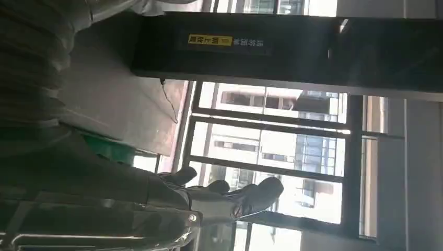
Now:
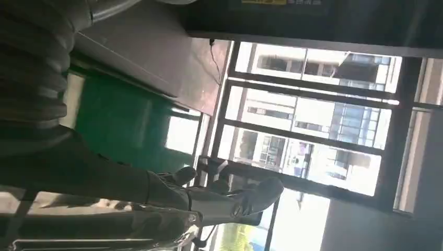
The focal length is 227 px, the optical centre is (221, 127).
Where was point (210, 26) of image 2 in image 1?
[157, 66]
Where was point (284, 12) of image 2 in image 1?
[230, 53]
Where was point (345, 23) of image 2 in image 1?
[287, 64]
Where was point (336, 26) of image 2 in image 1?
[279, 67]
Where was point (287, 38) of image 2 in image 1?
[234, 78]
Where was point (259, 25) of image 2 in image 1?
[207, 65]
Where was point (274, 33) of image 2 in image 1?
[221, 73]
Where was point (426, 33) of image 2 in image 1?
[357, 73]
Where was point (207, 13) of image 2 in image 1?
[154, 54]
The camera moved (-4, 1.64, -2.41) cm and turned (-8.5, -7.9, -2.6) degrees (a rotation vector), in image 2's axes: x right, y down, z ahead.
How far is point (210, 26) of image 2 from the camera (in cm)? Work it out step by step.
Match in image 1: (157, 66)
Lens distortion: small
With the camera's turn undone = (157, 66) rotated by (8.5, 7.9, 2.6) degrees = (191, 28)
Parallax in x = 191 - 210 = -19 px
Pixels from centre = 191 - 221 = -30 px
Depth = (focal length * move right - pixels from centre * move ahead) / parallax = (227 * (-4) - (-30) * (-2.41)) / (-19) = (-908 - 72.3) / (-19) = -980.3 / (-19) = 51.6 cm
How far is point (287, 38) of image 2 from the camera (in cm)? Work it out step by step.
Match in image 1: (234, 78)
Lens distortion: small
With the camera's turn undone = (234, 78) rotated by (8.5, 7.9, 2.6) degrees = (270, 41)
Parallax in x = 270 - 287 = -17 px
Pixels from centre = 270 - 221 = 49 px
Depth = (focal length * move right - pixels from centre * move ahead) / parallax = (227 * (-4) - 49 * (-2.41)) / (-17) = (-908 - (-118.09)) / (-17) = -789.91 / (-17) = 46.5 cm
